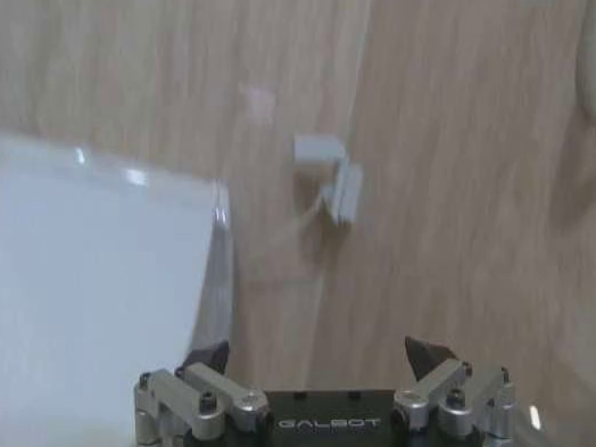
Q1. How far away does pixel column 124, row 67 sit from the point where this was shot? Round it.
A1. Roughly 77 centimeters from the viewpoint.

Q2. Now determine: pixel column 146, row 64 or pixel column 265, row 308, which is farther from the camera?
A2. It's pixel column 265, row 308.

Q3. Could you estimate how far pixel column 246, row 303 is from the camera? Round it.
A3. Estimated at 89 centimeters.

Q4. Need depth of pixel column 287, row 298 from the camera. Round it.
A4. Somewhere near 91 centimeters.

